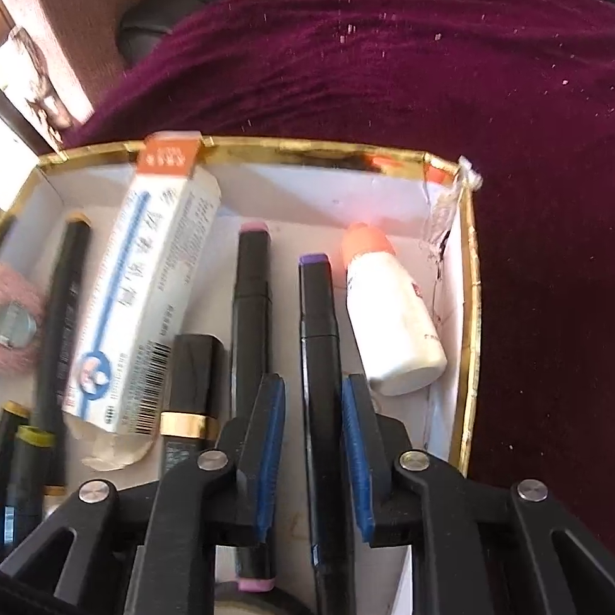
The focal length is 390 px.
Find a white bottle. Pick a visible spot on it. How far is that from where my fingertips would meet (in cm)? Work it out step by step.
Where the fingertips would meet: pixel (313, 397), depth ~ 12.9 cm
White bottle: pixel (399, 344), depth ~ 12.0 cm
Ahead = object depth - fingertip depth = 12.0 - 12.9 = -0.9 cm
Right of the fingertips ~ 2.7 cm
Down from the fingertips ~ -1.9 cm
Straight-line distance = sqrt(ahead**2 + right**2 + down**2) = sqrt((-0.9)**2 + 2.7**2 + (-1.9)**2) = 3.4 cm
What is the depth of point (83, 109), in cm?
103.8
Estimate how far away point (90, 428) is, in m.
0.129
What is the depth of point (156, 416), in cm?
13.8
